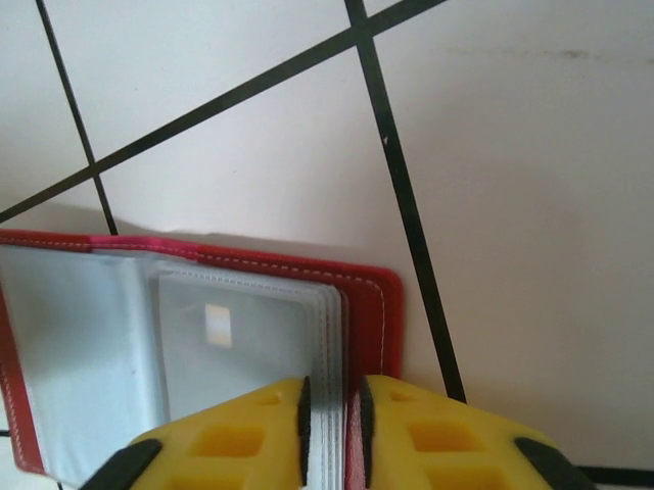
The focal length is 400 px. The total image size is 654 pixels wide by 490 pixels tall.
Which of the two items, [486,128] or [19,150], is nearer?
[486,128]

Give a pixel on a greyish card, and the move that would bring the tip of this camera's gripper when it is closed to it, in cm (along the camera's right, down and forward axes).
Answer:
(240, 347), offset (-2.5, -0.9, 1.3)

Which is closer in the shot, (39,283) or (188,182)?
(188,182)

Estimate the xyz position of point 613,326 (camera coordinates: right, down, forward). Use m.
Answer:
(0.053, 0.014, 0.074)

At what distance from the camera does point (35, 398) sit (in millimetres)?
156

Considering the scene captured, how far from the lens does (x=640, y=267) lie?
0.070 metres

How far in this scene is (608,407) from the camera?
77mm

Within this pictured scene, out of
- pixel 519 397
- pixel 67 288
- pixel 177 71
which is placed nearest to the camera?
pixel 519 397

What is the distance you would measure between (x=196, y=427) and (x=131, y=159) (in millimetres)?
89

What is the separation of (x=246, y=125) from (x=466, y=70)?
0.175 feet

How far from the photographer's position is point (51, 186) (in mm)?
146

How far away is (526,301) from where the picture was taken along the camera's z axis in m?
0.080

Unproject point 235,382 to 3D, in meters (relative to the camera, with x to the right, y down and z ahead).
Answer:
(-0.025, 0.036, 0.109)

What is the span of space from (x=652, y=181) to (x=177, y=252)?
0.112 m

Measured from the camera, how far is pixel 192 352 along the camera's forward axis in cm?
11.5

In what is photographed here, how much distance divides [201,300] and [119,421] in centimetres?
6.3

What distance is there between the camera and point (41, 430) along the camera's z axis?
159 mm

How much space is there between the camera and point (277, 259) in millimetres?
103
